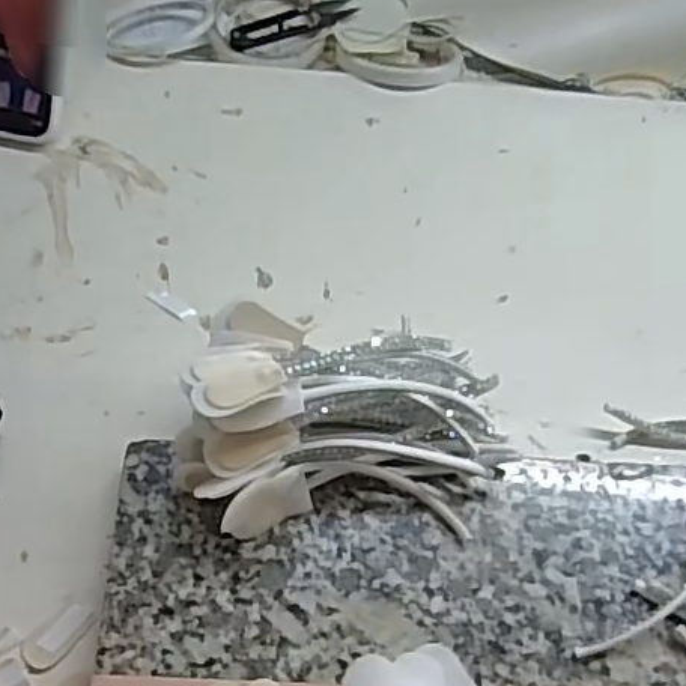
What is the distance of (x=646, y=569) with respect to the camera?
42.1cm

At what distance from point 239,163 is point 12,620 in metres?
0.328

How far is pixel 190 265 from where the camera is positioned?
1.761 feet

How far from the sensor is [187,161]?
587 millimetres

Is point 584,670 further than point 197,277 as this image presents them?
No

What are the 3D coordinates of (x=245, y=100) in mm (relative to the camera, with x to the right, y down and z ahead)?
(-69, -167, 622)

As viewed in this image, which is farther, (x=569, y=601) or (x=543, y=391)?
(x=543, y=391)

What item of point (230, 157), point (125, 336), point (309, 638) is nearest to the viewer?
point (309, 638)

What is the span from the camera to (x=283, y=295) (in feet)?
1.737

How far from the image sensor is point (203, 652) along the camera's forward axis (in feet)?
1.239

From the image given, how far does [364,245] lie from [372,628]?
253mm

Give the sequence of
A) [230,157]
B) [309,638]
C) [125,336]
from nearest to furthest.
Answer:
[309,638] → [125,336] → [230,157]

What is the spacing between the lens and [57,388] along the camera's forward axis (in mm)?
479

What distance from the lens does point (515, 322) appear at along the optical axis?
534 mm

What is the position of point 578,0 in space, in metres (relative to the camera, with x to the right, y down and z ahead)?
(0.177, -0.257, 0.707)

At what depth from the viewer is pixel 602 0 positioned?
704 millimetres

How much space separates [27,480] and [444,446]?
8.66 inches

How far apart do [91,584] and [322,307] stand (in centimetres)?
21.1

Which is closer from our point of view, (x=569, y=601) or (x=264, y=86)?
(x=569, y=601)

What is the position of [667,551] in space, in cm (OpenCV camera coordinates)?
(16.0, 10.4, 42.8)

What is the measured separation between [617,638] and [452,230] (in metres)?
0.275

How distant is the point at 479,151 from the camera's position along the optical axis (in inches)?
24.06

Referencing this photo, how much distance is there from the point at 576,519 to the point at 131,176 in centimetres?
35.3
